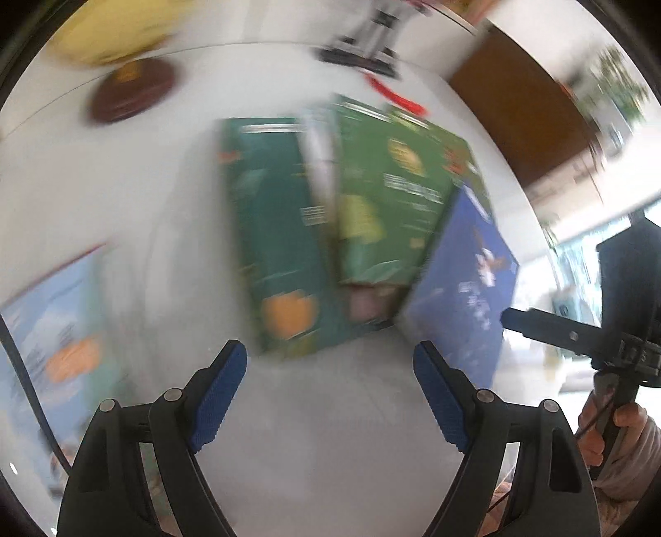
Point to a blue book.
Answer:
(466, 288)

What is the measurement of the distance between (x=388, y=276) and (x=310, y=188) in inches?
3.80

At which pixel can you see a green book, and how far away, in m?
(383, 198), 0.210 m

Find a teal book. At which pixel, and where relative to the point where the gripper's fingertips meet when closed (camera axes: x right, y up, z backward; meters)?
(272, 231), offset (-0.041, 0.067, -0.052)

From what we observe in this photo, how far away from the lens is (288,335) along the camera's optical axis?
0.544 feet

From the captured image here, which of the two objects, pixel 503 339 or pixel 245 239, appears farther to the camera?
pixel 503 339

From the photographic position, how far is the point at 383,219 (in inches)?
8.00

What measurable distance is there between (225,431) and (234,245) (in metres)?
0.13

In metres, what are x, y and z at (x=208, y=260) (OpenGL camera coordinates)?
(-0.085, 0.010, -0.168)

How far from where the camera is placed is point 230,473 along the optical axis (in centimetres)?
12.7

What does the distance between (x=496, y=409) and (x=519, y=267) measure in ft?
1.09

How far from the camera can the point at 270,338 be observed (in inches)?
6.35

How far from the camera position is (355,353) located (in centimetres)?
18.3

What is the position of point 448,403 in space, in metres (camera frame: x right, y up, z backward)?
(0.043, -0.046, -0.075)

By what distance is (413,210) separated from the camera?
8.72 inches

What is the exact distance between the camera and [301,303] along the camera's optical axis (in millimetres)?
175

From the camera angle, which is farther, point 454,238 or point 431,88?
point 431,88

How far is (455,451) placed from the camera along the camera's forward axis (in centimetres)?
18.7

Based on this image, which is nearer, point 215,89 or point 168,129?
point 168,129

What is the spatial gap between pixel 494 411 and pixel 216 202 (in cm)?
21.2

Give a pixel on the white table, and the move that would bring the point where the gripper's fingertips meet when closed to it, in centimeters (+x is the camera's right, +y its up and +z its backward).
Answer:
(143, 215), offset (-14.5, 8.2, -2.7)
